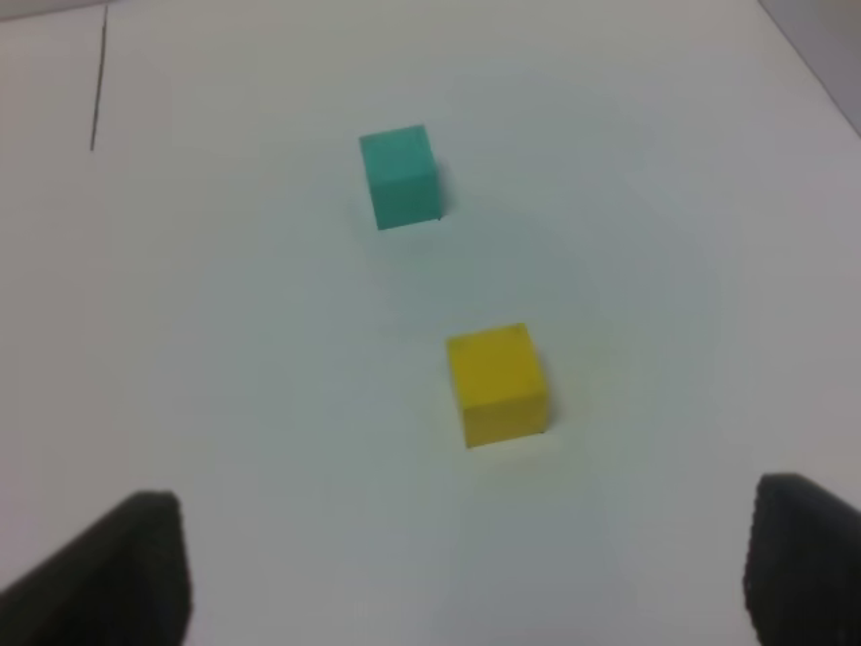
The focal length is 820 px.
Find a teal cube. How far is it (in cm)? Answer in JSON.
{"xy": [400, 176], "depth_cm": 46.0}
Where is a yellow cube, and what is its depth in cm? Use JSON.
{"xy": [498, 384], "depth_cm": 37.2}
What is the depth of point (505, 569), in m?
0.36
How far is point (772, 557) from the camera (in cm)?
11.5
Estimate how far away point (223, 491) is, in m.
0.39
